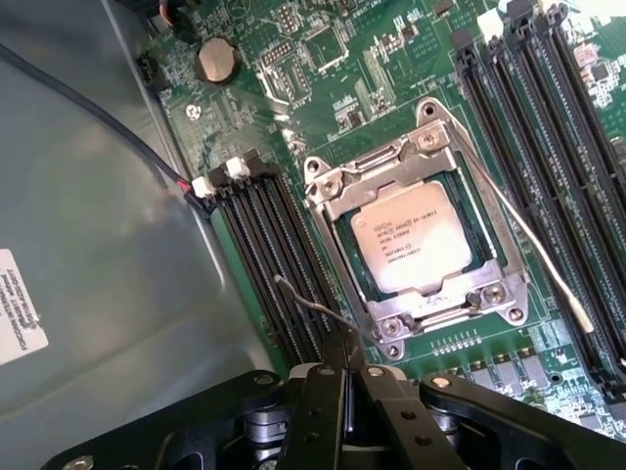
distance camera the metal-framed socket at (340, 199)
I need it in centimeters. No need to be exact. Roughly 17 cm.
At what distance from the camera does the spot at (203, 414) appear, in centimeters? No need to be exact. About 9 cm from the camera.
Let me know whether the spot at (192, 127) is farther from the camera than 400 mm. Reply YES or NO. NO
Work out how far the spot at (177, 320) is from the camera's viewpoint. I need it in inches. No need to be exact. It's about 6 in away.
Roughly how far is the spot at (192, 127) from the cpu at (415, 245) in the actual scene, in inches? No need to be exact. I'd say 5 in.
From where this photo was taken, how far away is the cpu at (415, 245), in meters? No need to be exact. The depth is 0.16 m.
